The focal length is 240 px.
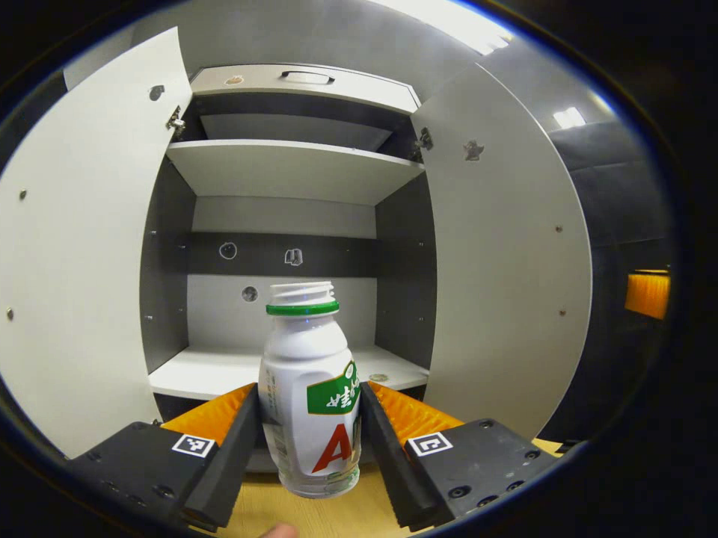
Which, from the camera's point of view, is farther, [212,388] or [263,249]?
[263,249]

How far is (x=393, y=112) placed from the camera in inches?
17.44

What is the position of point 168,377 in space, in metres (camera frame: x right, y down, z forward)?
(-0.308, 0.214, 0.267)

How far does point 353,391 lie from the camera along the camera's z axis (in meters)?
0.113

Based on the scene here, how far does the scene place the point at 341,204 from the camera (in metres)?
0.642

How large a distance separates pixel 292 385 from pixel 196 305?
51.1cm

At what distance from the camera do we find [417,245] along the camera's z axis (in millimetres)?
492

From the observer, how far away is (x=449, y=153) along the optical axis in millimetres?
370

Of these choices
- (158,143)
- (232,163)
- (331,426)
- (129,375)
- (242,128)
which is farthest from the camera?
(242,128)

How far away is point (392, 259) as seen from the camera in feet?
1.923

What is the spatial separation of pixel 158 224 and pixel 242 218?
0.805 ft

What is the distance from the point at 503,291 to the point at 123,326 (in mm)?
499

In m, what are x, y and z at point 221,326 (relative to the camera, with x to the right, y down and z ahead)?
(-0.324, 0.158, 0.486)

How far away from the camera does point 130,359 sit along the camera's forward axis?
0.594 ft

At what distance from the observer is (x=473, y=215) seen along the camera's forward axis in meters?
0.339

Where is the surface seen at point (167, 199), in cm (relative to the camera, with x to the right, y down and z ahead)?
(-34.6, -15.4, 32.0)

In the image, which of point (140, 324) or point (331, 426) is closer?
point (331, 426)

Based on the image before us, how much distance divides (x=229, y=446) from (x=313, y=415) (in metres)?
0.047

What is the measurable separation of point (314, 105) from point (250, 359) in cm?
66.4

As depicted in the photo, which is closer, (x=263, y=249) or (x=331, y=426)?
(x=331, y=426)

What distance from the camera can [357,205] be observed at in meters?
0.661

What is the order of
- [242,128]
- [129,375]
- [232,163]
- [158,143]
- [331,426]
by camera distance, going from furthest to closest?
[242,128] > [232,163] > [158,143] > [129,375] > [331,426]

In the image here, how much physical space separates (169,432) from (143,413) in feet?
0.961
